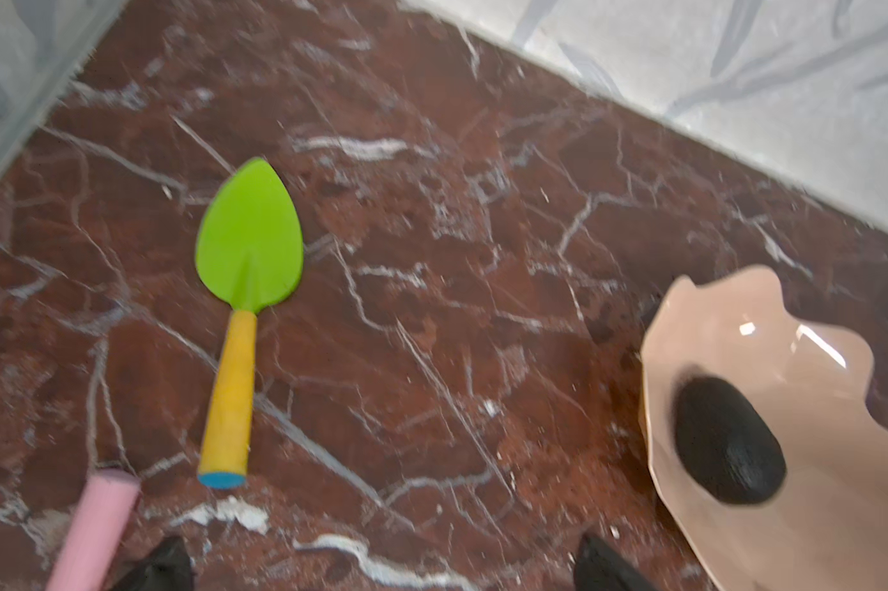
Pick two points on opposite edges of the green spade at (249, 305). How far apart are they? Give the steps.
Physical size ≈ 18.8 cm
Opposite edges: (249, 161), (249, 443)
Apparent size = 443 - 161 = 282 px
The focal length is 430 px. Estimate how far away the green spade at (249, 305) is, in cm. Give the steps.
Distance = focal length * physical size / apparent size = 430 * 18.8 / 282 = 28.7 cm
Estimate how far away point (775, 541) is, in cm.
32.9
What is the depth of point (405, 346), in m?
0.321
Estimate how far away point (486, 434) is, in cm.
31.5
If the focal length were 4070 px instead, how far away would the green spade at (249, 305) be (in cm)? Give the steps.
Distance = focal length * physical size / apparent size = 4070 * 18.8 / 282 = 271.3 cm
